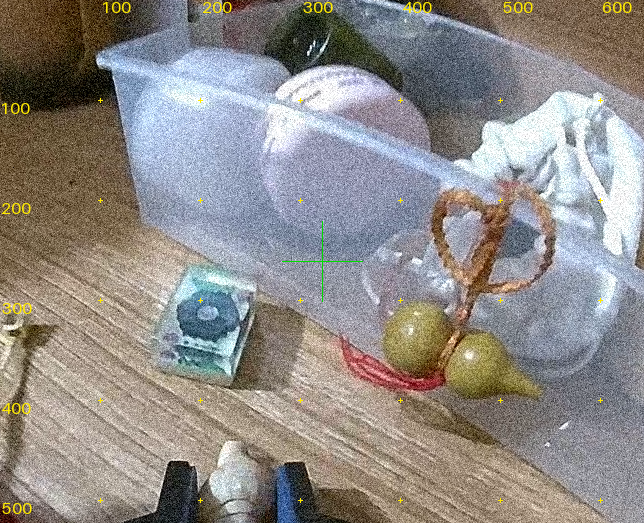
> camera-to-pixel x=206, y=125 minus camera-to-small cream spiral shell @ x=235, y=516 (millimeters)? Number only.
39
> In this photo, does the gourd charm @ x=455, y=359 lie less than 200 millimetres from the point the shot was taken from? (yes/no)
yes
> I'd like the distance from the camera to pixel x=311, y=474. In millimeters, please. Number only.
129
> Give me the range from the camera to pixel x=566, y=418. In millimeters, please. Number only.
121
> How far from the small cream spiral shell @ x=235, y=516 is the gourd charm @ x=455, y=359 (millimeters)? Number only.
63
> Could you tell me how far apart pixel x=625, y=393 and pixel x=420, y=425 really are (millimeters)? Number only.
63
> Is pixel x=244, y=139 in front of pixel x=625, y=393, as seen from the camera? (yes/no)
no
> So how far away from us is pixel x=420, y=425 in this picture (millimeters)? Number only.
146
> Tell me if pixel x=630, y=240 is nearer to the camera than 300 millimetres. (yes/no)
yes
